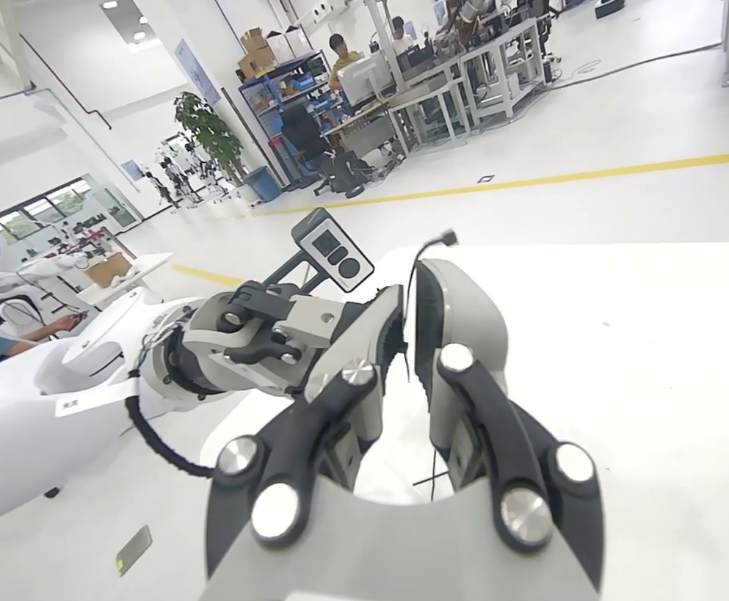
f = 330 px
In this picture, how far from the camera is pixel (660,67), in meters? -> 2.60
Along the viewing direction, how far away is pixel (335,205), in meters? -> 3.83
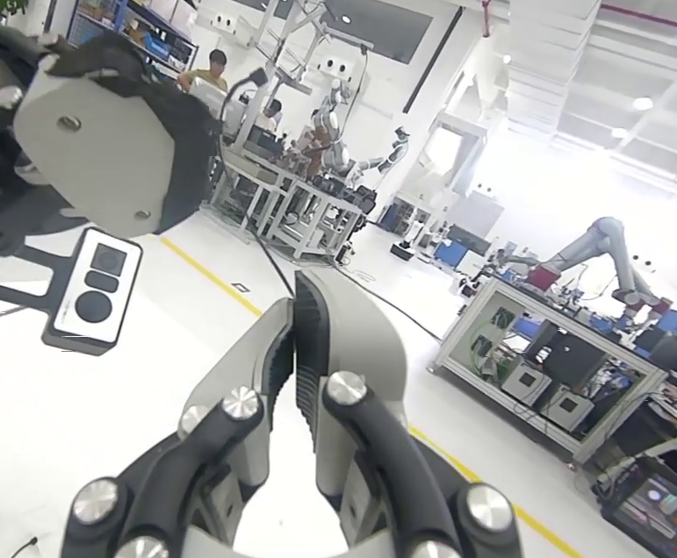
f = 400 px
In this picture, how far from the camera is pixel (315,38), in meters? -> 4.52
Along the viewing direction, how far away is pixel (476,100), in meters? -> 6.55
